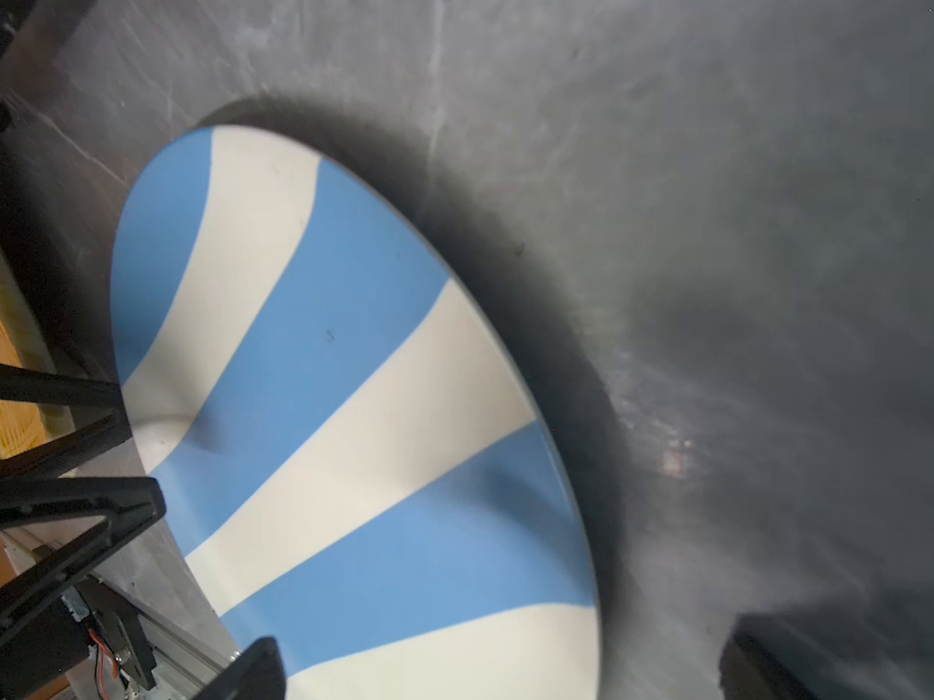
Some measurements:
How far are the tips of the gripper jaws from the striped plate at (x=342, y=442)?
Around 7.5 centimeters, I'd say.
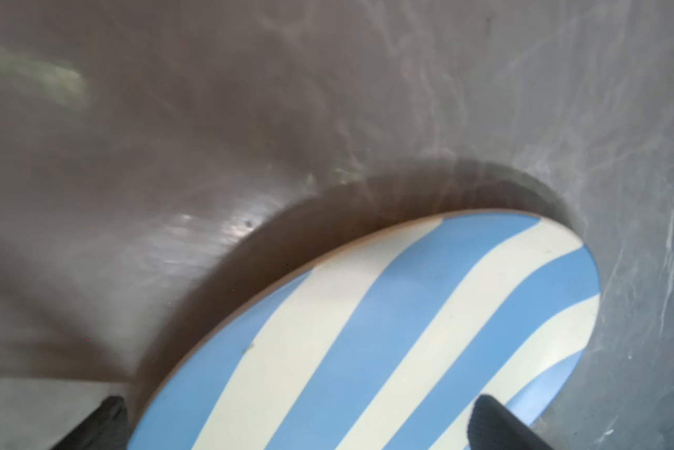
How far are the tips of the gripper jaws from the striped plate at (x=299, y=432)?
Around 4.6 centimeters, I'd say.
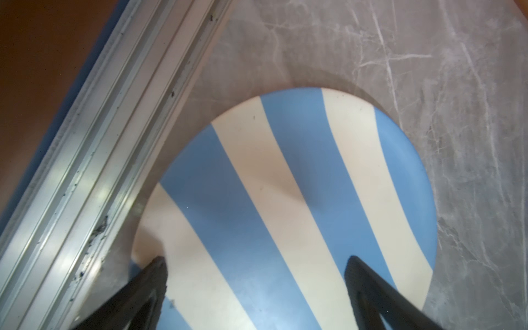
How far are the tips of the gripper jaws from the striped plate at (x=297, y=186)?
Around 4.8 centimeters, I'd say.
